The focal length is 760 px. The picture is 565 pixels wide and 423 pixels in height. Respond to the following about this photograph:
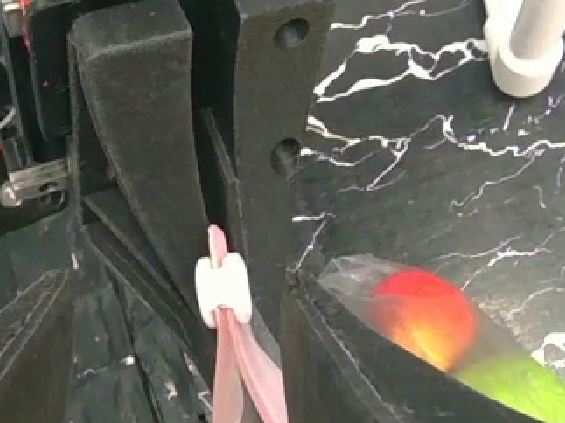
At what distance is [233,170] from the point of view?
172mm

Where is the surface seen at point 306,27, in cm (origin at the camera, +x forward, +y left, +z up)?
(15.4, -0.4, 3.7)

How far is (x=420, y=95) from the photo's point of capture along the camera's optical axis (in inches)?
19.37

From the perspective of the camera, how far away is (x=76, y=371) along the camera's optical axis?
1.572 feet

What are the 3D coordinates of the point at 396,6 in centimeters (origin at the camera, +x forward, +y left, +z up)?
(50.9, -7.3, 13.6)

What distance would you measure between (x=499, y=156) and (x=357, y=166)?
0.084m

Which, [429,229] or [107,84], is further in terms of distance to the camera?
[429,229]

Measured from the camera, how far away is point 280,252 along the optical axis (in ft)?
0.624

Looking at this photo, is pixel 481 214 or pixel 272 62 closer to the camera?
pixel 272 62

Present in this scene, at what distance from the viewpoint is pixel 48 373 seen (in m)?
0.111

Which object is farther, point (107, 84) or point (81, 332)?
point (81, 332)

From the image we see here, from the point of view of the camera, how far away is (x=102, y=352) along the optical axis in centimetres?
48.0

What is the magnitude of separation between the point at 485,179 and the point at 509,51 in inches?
3.07

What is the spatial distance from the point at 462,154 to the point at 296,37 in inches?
13.39

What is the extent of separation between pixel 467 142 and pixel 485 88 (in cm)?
3.7

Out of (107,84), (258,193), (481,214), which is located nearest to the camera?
(107,84)

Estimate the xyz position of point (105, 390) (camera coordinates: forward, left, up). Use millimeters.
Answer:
(473, 113, -113)

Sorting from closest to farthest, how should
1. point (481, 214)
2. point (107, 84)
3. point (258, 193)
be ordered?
point (107, 84), point (258, 193), point (481, 214)

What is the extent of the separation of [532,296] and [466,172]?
0.081m

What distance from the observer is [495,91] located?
0.485 meters

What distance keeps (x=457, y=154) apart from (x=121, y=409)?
0.261 metres

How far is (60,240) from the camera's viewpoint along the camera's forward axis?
1.654ft

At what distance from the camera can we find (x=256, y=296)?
19.1 centimetres
